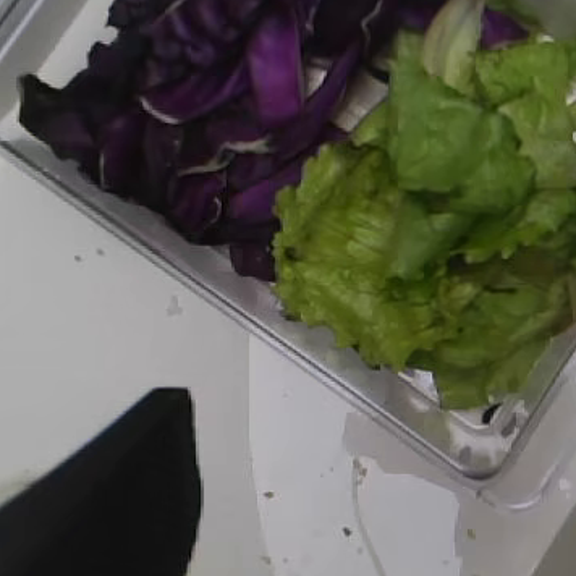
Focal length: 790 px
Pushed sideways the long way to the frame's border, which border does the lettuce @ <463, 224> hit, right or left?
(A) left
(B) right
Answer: (A)
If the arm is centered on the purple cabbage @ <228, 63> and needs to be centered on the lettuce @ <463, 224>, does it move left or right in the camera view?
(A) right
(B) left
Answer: (A)
